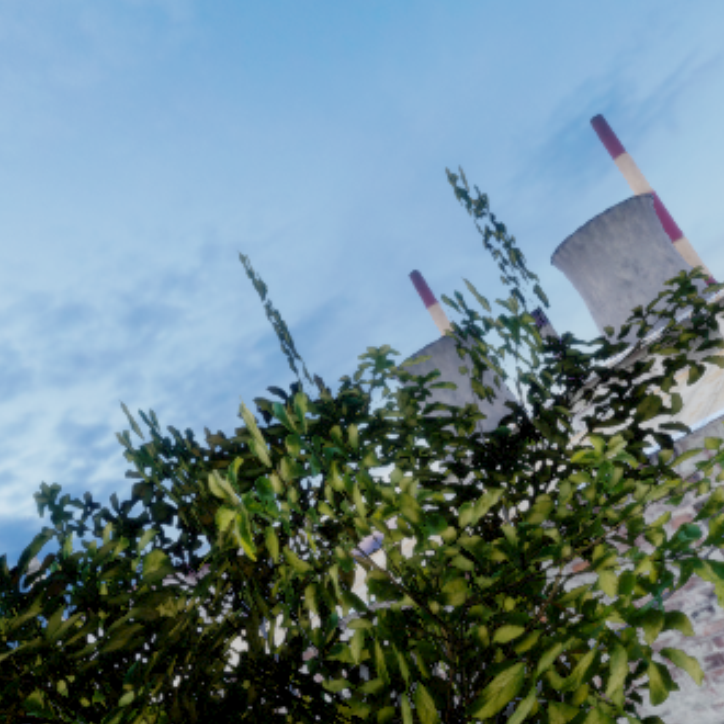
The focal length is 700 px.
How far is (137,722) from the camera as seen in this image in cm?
260

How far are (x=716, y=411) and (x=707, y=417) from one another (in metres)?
0.14

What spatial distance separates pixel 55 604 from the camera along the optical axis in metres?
3.61

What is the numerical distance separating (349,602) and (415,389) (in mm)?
3007

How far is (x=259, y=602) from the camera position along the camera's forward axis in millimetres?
4312

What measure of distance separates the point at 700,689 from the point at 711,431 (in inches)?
122

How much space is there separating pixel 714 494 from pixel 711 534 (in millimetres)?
195

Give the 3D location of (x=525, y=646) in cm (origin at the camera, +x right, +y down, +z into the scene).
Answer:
(52, 89, 210)

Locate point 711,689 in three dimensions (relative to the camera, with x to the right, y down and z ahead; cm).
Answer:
(409, 384, 758)

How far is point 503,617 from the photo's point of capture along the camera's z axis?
2.34m

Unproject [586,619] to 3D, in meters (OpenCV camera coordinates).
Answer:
(0.68, 0.77, 1.99)

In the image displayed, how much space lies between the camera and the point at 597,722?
2429mm

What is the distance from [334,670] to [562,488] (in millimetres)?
1653

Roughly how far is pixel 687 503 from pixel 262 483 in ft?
22.4

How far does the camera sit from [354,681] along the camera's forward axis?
3.71 m

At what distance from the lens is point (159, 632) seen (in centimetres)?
505

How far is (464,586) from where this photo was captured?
3203mm

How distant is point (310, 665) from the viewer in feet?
11.0
